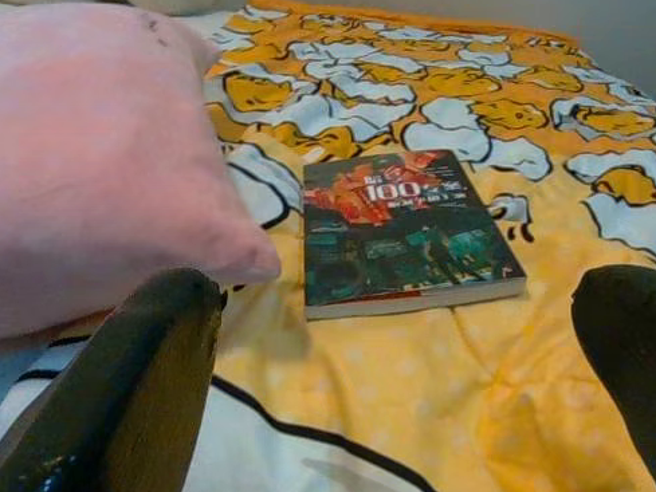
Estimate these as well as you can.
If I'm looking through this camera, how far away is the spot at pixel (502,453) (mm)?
Approx. 283 mm.
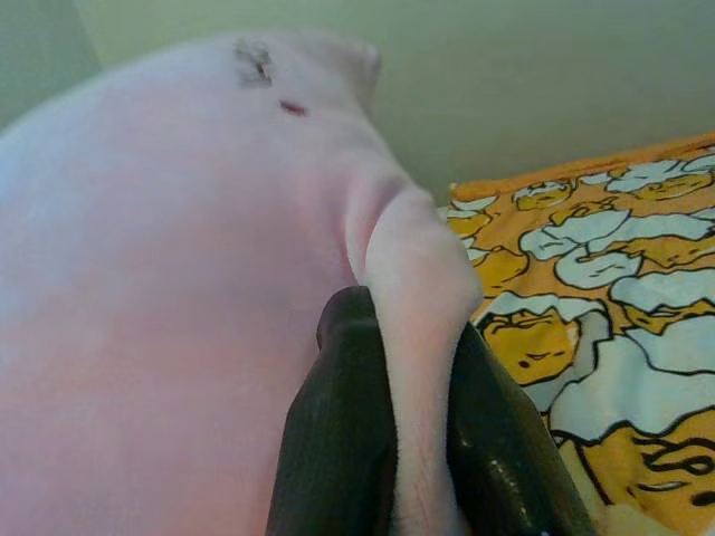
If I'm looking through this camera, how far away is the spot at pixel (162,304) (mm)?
Approx. 102 mm.
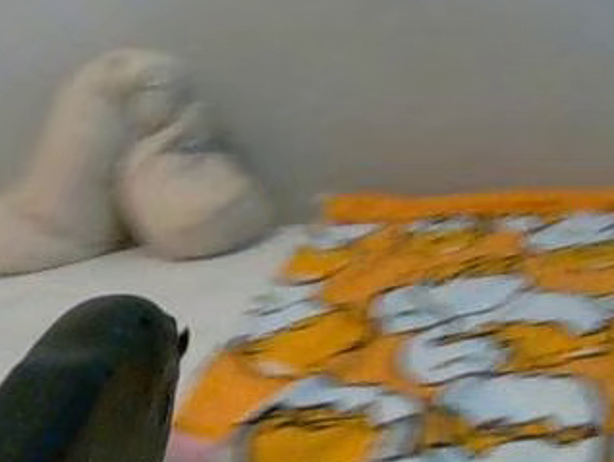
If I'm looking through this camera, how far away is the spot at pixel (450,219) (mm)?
Approx. 1057 mm.
